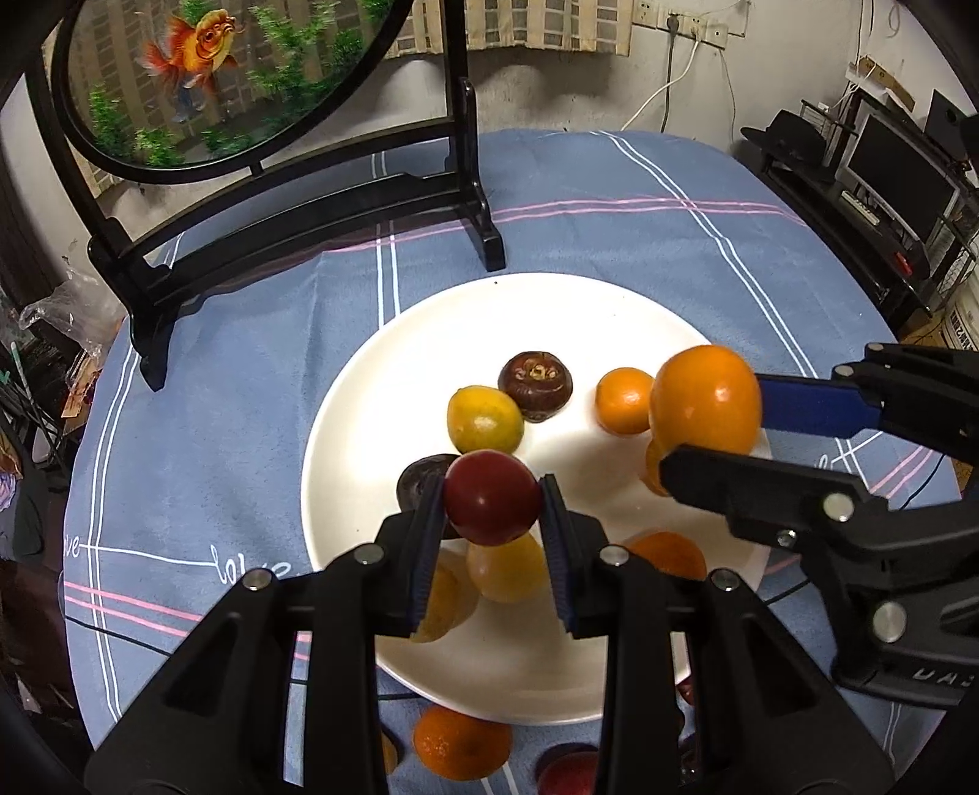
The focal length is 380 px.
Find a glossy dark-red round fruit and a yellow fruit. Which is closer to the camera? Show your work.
Glossy dark-red round fruit: at (491, 495), depth: about 10.6 cm
Yellow fruit: at (484, 417), depth: about 18.2 cm
Depths: 10.6 < 18.2
Closer to the camera: glossy dark-red round fruit
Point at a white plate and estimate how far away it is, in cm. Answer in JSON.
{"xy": [508, 663], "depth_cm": 14.3}
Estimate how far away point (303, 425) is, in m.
0.217
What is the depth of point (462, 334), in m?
0.236
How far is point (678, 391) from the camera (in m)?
0.087
